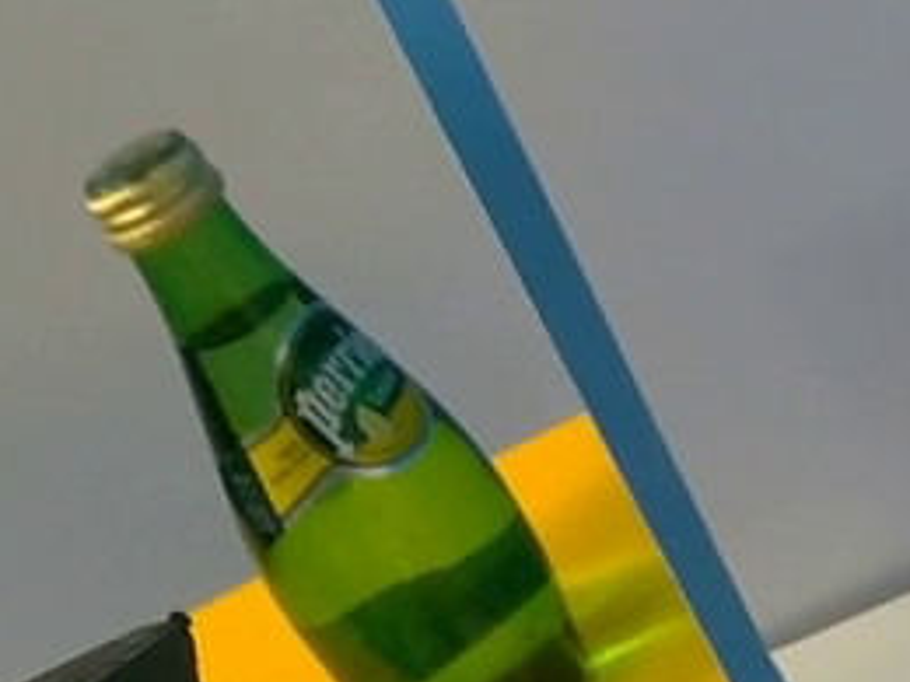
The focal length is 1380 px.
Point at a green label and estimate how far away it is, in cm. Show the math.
Position in the image: (351, 403)
Edges: (287, 339), (404, 456)
Apparent span = sqrt((404 - 287)^2 + (456 - 339)^2) = 165 px
True span ≈ 3.9 cm
Depth = focal length * true span / apparent span = 1380 * 3.9 / 165 = 32.6 cm
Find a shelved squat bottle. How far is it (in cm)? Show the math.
Position in the image: (400, 554)
Edges: (236, 509), (422, 385)
Apparent span = sqrt((422 - 236)^2 + (509 - 385)^2) = 224 px
True span ≈ 5.5 cm
Depth = focal length * true span / apparent span = 1380 * 5.5 / 224 = 33.9 cm
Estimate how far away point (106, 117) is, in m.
0.555
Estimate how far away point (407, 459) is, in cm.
33.7
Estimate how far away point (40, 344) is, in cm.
60.3
